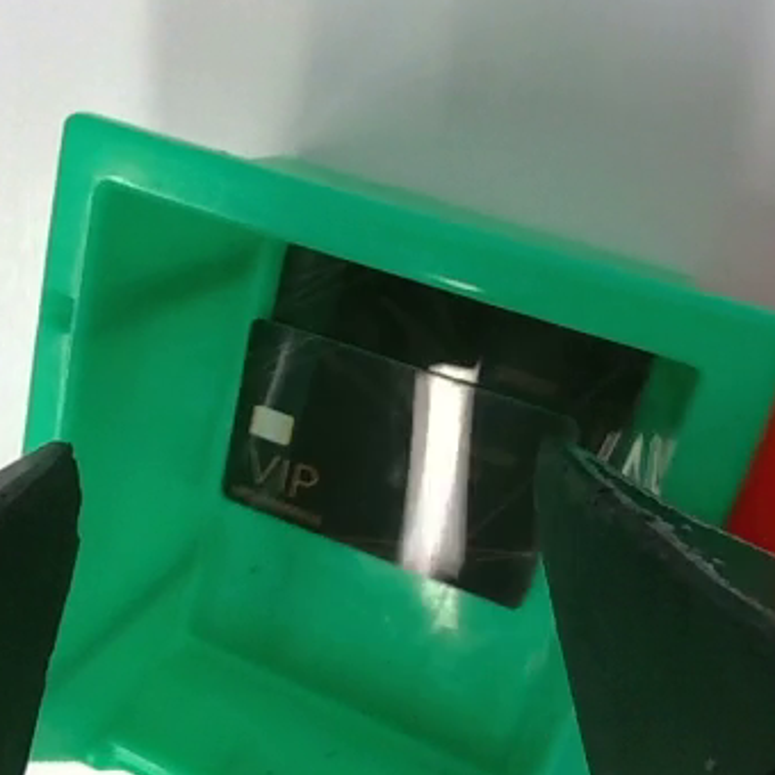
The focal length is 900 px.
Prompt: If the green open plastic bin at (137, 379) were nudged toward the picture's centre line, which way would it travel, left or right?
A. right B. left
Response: A.

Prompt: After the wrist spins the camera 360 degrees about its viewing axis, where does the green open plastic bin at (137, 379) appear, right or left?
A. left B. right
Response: A.

